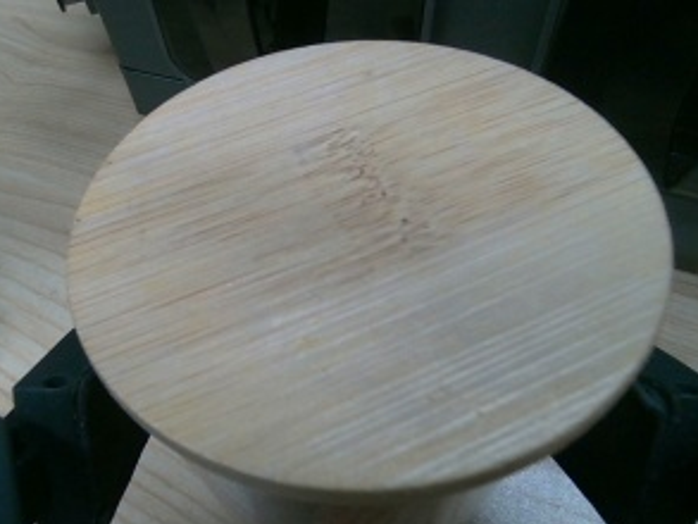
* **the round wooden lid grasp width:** 55 mm.
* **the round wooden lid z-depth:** 51 mm.
